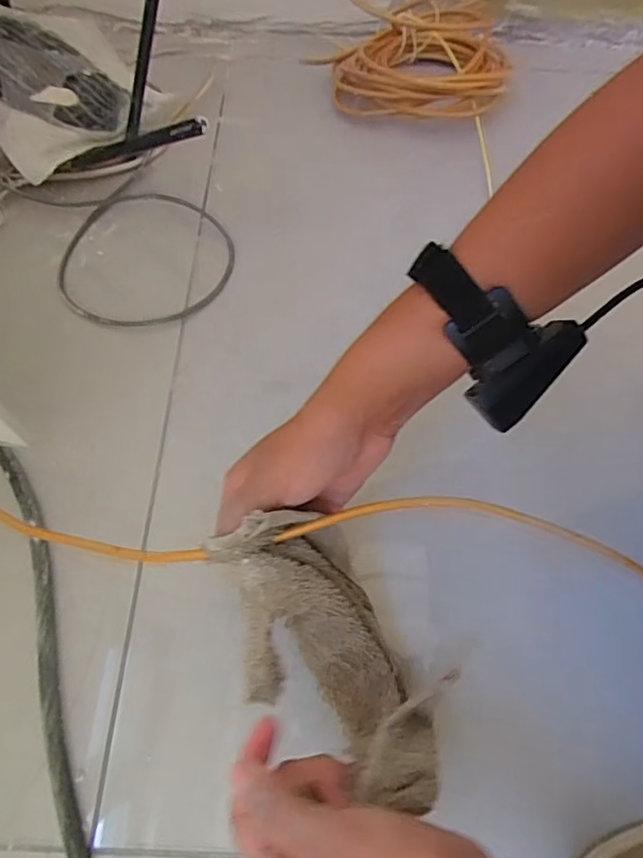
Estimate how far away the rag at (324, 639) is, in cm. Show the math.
Endpoints: (211, 539), (435, 804)
Physical span ≈ 19.0 cm
Span in the image = √((435 − 211)² + (804 − 539)²) = 347 px
Focal length ≈ 560 px
Distance from the camera = focal length × physical span ÷ span in the image = 560 × 19.0 ÷ 347 = 30.7 cm
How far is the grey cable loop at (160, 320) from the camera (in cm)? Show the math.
Endpoints: (58, 264), (234, 264)
Physical span ≈ 16.8 cm
Span in the image = 234 − 58 = 176 px
Distance from the camera = focal length × physical span ÷ span in the image = 560 × 16.8 ÷ 176 = 53.5 cm
